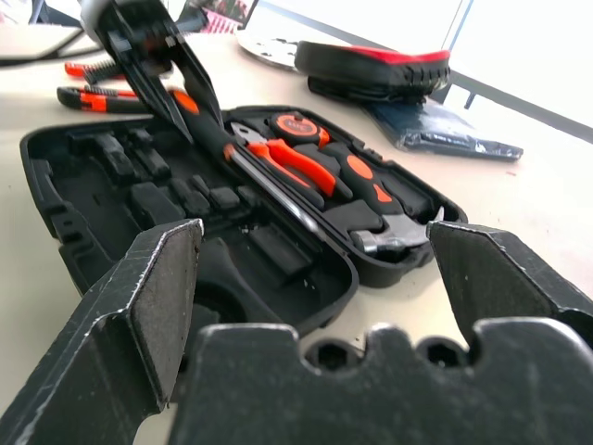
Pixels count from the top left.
Tell me the distance from the viewpoint to pixel x=245, y=252. (in cm) Digits only.
24.2

how far away is pixel x=432, y=405 from the camera in this shot
(in cm) Digits only.
4.2

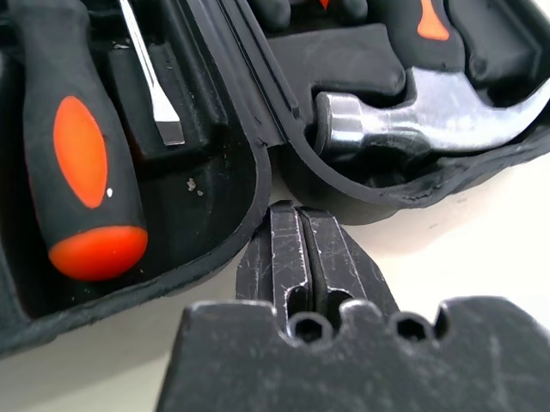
Tell me the distance from the viewpoint to pixel x=361, y=359. (in cm) Digits only.
4.4

how far away is pixel x=90, y=20 from the camera in this shot
(in cm) Digits only.
11.6

